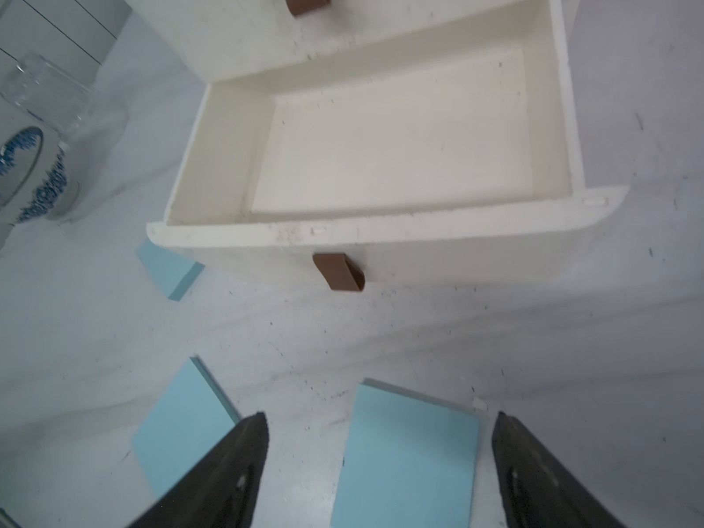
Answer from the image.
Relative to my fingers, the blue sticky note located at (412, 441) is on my right.
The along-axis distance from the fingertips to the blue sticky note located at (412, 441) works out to 5.3 centimeters.
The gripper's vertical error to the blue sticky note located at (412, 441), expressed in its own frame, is 8.1 centimeters down.
